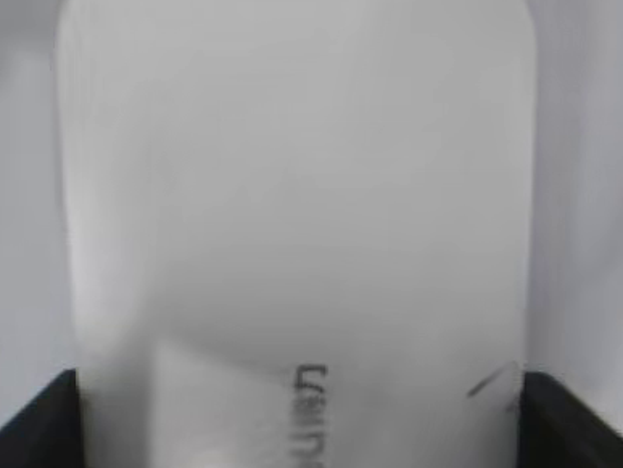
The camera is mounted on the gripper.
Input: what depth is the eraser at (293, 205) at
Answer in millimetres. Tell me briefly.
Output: In this image, the depth of the eraser at (293, 205) is roughly 103 mm.
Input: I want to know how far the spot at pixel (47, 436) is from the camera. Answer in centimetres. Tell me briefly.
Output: The spot at pixel (47, 436) has a depth from the camera of 9.3 cm.
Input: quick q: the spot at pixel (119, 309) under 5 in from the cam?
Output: yep
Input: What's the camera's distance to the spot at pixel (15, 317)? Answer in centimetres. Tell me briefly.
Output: In this image, the depth of the spot at pixel (15, 317) is roughly 12.4 cm.
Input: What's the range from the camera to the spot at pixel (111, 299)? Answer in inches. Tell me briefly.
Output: The spot at pixel (111, 299) lies at roughly 4.1 in from the camera.
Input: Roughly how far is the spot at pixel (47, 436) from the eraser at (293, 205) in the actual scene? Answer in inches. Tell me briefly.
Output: Going straight from the spot at pixel (47, 436) to the eraser at (293, 205) covers 1.6 in.
